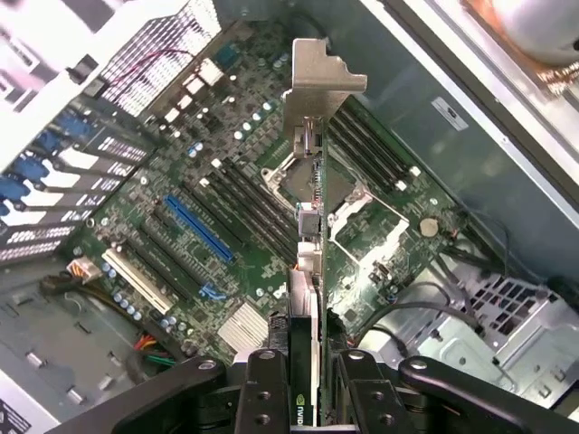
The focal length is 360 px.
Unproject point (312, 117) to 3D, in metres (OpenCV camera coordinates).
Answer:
(0.010, -0.042, 0.144)

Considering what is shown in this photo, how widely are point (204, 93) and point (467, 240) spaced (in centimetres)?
31.8

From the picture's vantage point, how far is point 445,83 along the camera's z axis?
219 millimetres

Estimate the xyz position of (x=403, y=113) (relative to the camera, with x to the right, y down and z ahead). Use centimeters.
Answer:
(10.1, -9.5, 31.1)

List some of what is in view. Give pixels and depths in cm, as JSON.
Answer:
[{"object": "motherboard", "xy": [225, 225], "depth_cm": 35.7}]

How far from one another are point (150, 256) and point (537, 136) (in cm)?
43.5

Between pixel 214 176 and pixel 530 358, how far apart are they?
326mm

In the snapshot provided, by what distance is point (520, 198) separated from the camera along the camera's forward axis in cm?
26.1

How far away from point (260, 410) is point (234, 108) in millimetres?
329

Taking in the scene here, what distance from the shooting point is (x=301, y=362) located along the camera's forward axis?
0.425 feet

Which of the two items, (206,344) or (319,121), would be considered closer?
(319,121)

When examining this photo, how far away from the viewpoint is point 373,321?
14.56 inches

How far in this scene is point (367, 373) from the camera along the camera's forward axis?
9.5cm

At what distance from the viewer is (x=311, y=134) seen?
146mm

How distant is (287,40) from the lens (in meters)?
0.361

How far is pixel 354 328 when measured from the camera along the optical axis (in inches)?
14.71

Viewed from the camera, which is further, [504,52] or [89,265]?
[504,52]

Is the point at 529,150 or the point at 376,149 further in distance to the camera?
the point at 376,149
